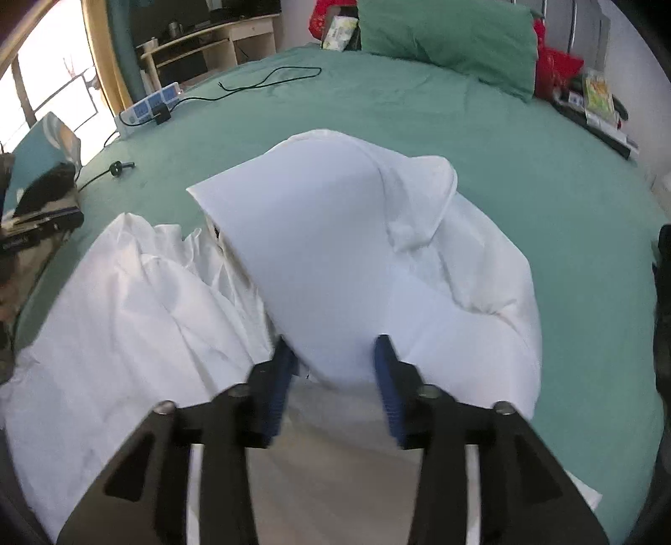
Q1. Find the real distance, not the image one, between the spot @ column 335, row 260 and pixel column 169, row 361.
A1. 12.6 cm

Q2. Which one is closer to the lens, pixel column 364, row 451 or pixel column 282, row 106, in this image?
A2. pixel column 364, row 451

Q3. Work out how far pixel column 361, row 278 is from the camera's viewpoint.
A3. 14.0 cm

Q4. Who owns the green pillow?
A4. I can't tell who owns the green pillow from the photo.

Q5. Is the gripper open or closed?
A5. The gripper is open, with a gap between its two jaws.

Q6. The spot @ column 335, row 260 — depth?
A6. 13.7 cm

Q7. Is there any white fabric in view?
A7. Yes, there is white fabric in front of the gripper.

